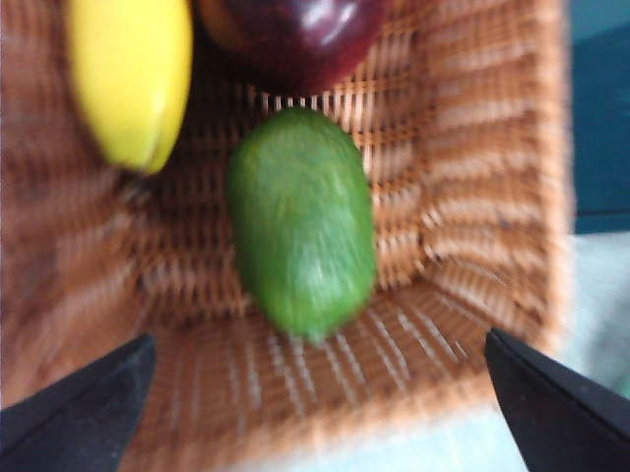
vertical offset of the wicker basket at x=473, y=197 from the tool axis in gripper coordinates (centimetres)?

Shift 2 centimetres up.

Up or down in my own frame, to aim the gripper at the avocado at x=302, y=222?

It's up.

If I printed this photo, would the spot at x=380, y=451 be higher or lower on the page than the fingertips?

The spot at x=380, y=451 is lower in the photo.

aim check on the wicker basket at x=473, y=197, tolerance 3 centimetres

No.

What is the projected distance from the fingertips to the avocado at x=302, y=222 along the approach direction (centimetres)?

4 centimetres in the pointing direction.

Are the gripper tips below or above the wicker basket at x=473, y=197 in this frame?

In the frame, the gripper tips are below the wicker basket at x=473, y=197.

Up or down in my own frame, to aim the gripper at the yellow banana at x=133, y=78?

It's up in the gripper's frame.

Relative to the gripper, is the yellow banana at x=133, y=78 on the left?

Yes.

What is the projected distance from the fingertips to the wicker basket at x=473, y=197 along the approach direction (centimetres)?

Estimated 8 centimetres.

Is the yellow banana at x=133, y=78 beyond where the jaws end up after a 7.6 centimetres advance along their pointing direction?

No.

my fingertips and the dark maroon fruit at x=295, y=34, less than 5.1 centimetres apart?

No.

